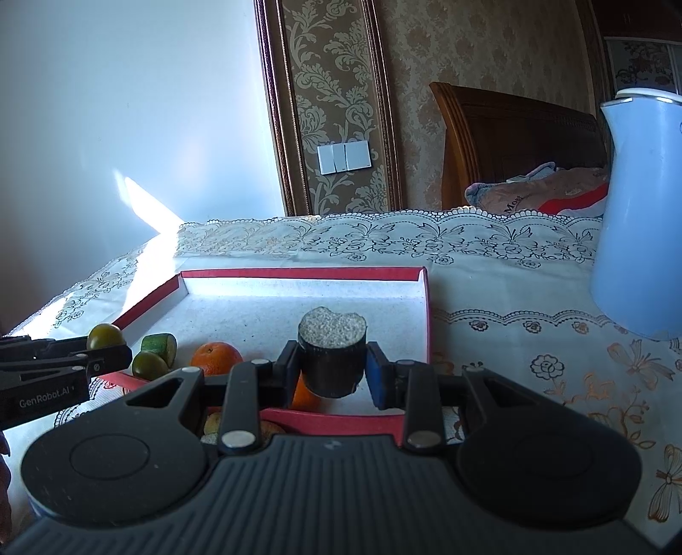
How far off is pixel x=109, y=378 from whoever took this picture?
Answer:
23.4 centimeters
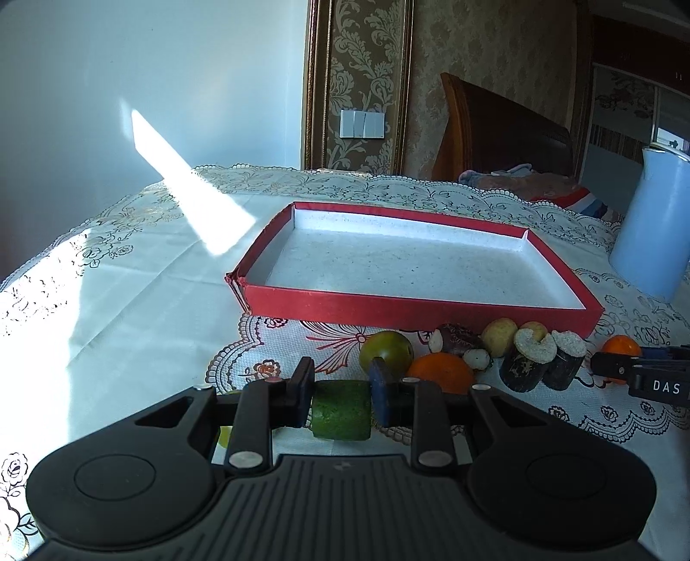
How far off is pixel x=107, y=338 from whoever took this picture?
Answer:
20.4 centimeters
